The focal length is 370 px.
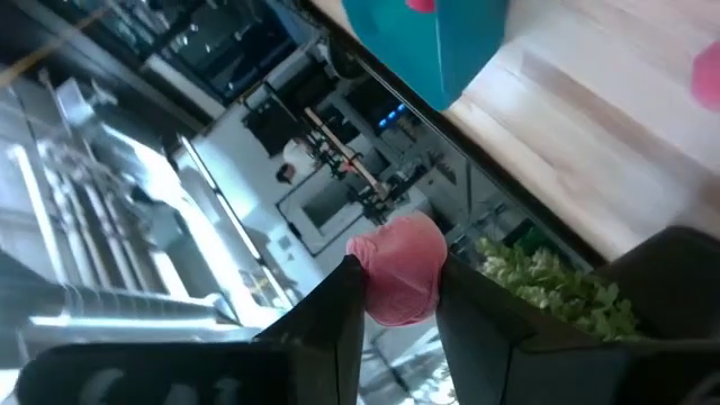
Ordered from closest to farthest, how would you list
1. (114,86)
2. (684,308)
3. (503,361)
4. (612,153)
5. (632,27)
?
(503,361) < (632,27) < (684,308) < (612,153) < (114,86)

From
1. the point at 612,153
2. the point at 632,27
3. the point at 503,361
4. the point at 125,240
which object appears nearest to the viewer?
the point at 503,361

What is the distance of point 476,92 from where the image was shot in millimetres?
385

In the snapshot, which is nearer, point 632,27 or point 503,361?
point 503,361

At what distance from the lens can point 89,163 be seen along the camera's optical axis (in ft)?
10.353

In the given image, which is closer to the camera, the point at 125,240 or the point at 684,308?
the point at 684,308

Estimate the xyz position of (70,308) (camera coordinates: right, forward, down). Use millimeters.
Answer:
(-1666, 2043, 582)

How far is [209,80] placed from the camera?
4204 mm

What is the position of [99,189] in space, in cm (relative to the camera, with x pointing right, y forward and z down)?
(-223.8, 305.4, -14.1)

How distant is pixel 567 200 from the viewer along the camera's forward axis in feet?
1.263

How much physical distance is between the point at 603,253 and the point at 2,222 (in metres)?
3.187

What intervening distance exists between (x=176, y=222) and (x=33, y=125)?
4.405 ft

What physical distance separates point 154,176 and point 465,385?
422.1cm

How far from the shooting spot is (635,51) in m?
0.196

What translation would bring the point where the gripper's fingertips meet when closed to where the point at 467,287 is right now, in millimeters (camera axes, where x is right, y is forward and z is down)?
(13, -29, -1)

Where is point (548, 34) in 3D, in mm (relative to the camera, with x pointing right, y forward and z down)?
(122, 239, -114)

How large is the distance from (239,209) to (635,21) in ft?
13.358

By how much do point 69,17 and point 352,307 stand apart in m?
4.868

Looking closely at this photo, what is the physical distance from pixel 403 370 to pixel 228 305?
167.9 cm

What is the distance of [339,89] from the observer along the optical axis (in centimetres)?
369.8

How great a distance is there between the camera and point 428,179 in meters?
3.509

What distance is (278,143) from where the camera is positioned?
3.919 metres

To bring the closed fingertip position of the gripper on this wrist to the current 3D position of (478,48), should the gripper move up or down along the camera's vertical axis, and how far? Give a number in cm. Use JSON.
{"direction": "up", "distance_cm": 13.2}

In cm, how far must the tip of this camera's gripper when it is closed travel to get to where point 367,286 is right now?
1.6

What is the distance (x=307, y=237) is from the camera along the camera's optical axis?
377.2 centimetres

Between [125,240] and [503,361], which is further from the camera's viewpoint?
[125,240]

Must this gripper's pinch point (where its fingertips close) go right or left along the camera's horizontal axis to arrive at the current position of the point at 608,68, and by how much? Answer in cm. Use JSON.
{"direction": "right", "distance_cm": 13.8}
